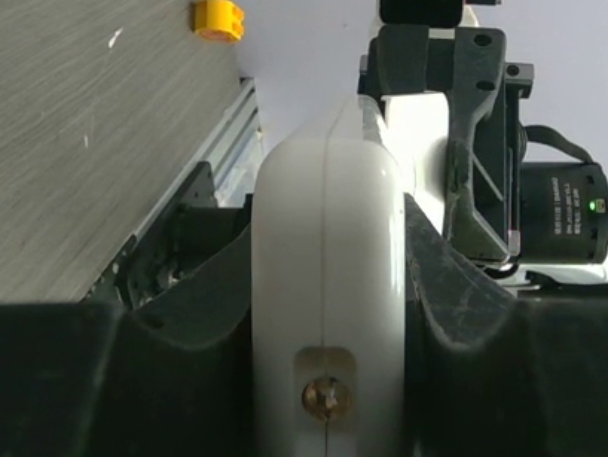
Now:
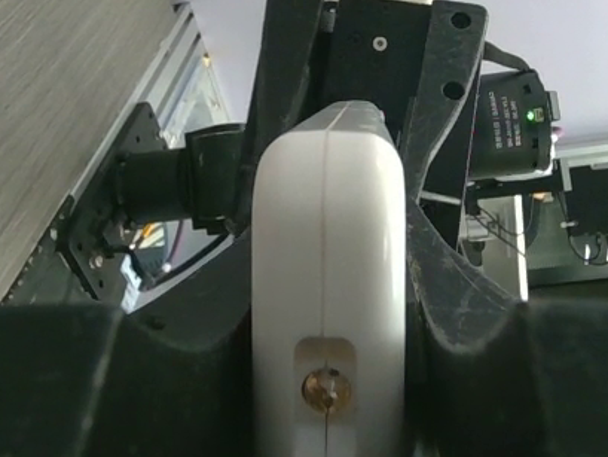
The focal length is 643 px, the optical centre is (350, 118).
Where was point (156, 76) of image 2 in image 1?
[218, 140]
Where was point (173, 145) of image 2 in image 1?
[223, 204]
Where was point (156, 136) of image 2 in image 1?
[211, 194]
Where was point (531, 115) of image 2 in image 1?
[593, 205]
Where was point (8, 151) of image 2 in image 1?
[94, 181]
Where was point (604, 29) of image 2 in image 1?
out of view
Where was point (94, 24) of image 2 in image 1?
[177, 82]
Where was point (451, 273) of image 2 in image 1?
on the gripper
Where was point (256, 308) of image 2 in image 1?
on the gripper
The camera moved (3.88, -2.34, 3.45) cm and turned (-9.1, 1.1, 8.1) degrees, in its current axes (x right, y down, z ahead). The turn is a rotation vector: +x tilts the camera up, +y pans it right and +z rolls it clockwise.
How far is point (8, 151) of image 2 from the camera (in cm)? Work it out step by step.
Same point in image 1: (94, 181)
Lens distortion: small
With the camera's turn undone = (94, 181) rotated by (9.1, -1.1, -8.1) degrees = (86, 115)
Shift in x = 86 − 8 = 78 px
Pixels from centre = 86 − 350 = -264 px
Depth = (focal length × move right − pixels from centre × move ahead) ÷ shift = (643 × 3.88 − (-264) × 3.45) ÷ 78 = (2494.84 − (-910.8)) ÷ 78 = 3405.64 ÷ 78 = 43.7 cm
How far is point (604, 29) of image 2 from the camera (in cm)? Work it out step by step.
Same point in image 1: out of view, so can't triangulate
Depth ≈ 80.3 cm
